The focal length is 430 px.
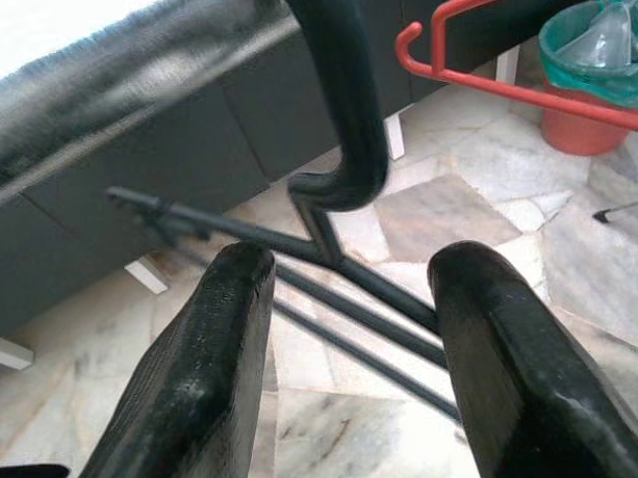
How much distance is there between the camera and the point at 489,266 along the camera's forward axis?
0.083 m

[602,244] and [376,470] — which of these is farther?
[602,244]

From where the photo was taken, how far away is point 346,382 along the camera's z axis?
834 millimetres

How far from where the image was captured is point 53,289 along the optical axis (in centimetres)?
84.9

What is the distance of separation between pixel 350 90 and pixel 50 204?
777mm

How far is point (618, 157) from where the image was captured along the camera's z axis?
958mm

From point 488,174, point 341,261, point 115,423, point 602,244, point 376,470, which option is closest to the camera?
point 115,423

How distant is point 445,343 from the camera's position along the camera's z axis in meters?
0.094

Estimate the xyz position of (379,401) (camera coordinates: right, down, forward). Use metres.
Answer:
(0.115, 0.310, 0.798)

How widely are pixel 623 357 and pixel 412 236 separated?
46.1cm

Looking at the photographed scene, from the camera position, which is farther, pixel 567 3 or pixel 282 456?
pixel 567 3

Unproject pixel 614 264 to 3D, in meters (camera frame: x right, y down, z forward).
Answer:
(0.591, 0.051, 0.824)

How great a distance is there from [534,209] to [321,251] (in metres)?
0.943

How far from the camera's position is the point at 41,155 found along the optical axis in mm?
74

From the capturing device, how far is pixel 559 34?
89.3cm

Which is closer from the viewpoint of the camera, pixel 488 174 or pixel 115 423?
pixel 115 423

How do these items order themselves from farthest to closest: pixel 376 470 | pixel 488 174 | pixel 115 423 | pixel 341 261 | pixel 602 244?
pixel 488 174, pixel 602 244, pixel 376 470, pixel 341 261, pixel 115 423

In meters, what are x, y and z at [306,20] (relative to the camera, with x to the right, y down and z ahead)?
(-0.002, -0.037, 0.071)

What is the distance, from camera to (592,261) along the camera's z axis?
839 mm

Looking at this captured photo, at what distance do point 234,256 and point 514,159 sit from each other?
1.089 metres

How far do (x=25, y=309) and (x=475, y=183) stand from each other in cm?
102.7

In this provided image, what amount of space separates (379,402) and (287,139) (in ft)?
1.773

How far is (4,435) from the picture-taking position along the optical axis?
95.8 cm
